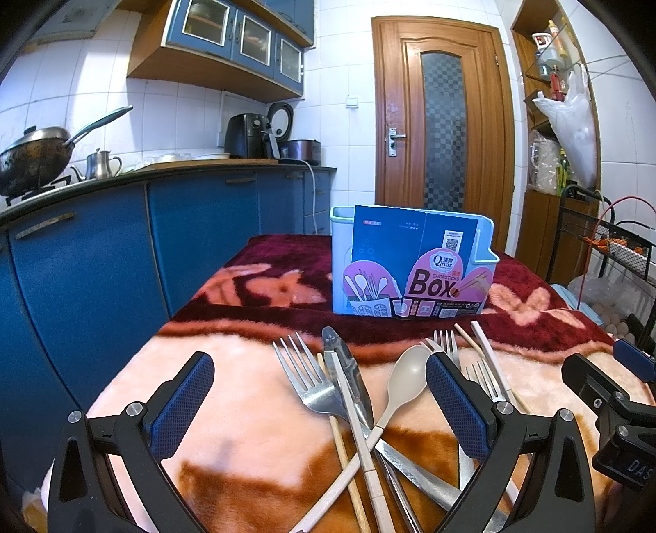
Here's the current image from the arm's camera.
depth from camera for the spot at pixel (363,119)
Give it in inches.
It's about 52 inches away.
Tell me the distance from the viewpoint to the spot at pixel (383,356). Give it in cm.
Looks like 20 centimeters.
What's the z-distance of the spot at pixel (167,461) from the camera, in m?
0.10 meters.
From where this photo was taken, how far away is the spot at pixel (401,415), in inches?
Maybe 6 inches.
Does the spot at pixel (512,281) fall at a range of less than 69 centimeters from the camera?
yes
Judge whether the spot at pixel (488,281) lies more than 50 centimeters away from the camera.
no
